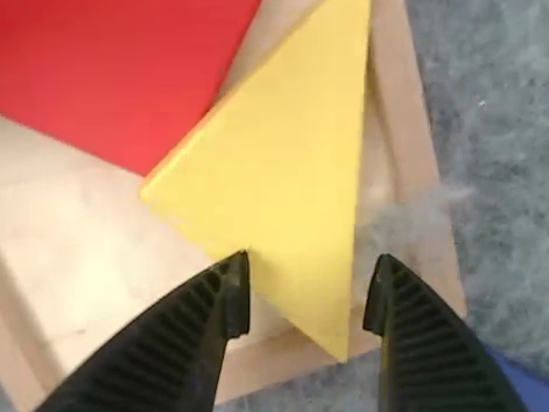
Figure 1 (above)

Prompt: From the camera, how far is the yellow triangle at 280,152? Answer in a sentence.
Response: I'd say 11.4 cm.

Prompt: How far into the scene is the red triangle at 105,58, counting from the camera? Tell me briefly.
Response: 11.0 cm from the camera.

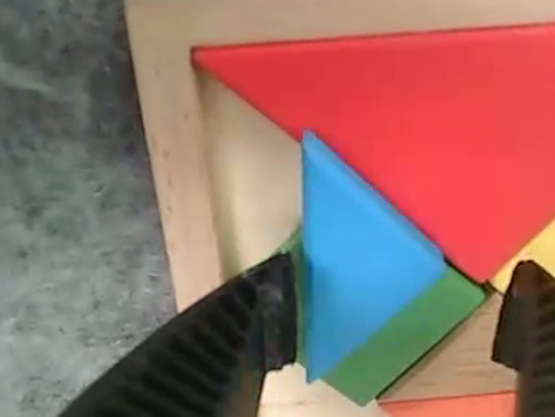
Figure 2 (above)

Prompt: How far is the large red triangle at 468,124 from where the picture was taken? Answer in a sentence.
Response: It's roughly 11.8 cm from the lens.

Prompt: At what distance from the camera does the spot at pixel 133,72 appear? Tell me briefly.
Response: About 12.7 cm from the camera.

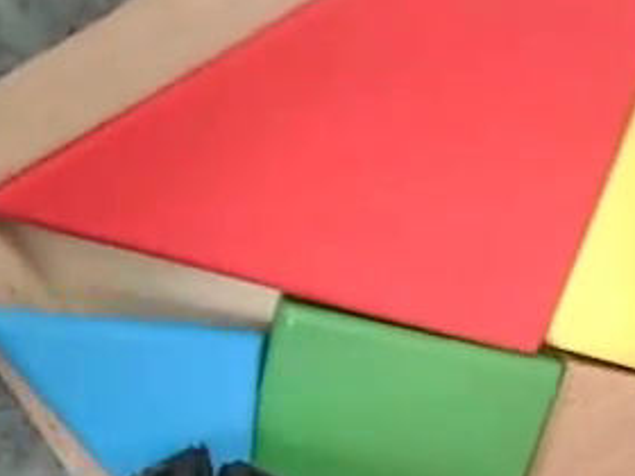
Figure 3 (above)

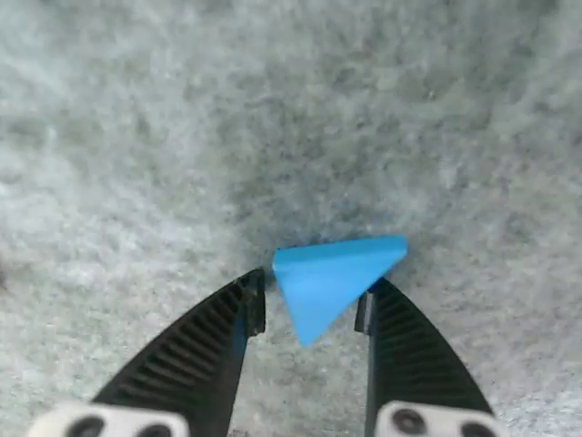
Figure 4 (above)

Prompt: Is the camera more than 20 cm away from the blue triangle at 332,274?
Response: no

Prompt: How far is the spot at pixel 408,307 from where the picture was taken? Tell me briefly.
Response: 10.5 cm from the camera.

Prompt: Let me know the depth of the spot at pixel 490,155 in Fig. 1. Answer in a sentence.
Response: That's 13.8 cm.

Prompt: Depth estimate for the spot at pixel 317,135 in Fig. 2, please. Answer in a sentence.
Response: Its depth is about 12.0 cm.

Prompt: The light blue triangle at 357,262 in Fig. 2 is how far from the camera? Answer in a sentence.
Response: I'd estimate 12.1 cm.

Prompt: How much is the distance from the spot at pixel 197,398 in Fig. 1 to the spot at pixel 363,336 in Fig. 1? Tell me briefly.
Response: Roughly 6.1 cm in a straight line.

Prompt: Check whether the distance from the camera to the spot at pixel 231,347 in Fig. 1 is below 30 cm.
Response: yes

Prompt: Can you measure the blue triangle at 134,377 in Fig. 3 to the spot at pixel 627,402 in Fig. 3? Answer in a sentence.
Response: That's roughly 5.9 cm.

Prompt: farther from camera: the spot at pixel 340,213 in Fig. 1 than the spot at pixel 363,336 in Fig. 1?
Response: no

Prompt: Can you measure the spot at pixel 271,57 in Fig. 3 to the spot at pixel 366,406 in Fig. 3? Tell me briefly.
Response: ~4.2 cm

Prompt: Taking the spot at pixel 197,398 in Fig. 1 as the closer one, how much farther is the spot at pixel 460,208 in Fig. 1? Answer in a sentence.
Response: The gap is 4.9 cm.

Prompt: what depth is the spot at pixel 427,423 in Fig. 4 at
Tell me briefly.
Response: Somewhere near 7.2 cm.

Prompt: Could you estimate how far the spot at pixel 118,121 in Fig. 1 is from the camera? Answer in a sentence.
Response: I'd say 11.4 cm.

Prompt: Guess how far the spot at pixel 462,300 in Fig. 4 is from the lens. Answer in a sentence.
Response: It's about 12.0 cm away.

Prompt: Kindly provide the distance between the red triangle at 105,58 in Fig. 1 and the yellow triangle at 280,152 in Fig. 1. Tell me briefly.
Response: 4.1 cm or so.

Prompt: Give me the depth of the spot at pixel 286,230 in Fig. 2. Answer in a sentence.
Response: Its depth is about 13.7 cm.

